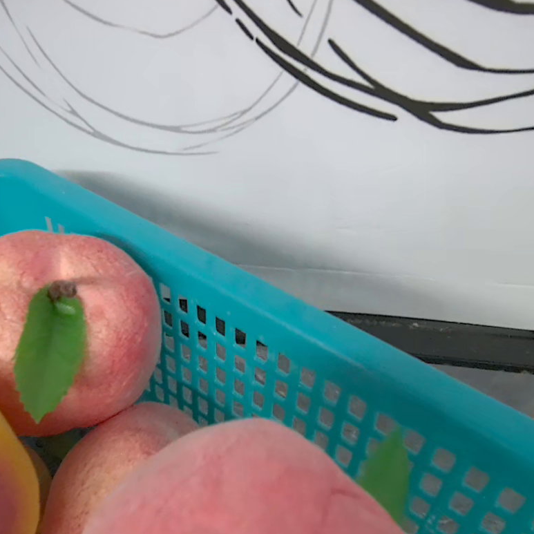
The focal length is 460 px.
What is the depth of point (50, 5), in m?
0.24
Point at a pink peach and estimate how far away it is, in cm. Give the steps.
Position in the image: (27, 259)
Endpoints: (50, 233), (50, 434)
Size in the image = 434 - 233 = 201 px
Physical size ≈ 7.1 cm
Distance = focal length × physical size / size in the image = 460 × 7.1 / 201 = 16.2 cm
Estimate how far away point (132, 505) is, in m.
0.08
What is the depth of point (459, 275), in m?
0.30
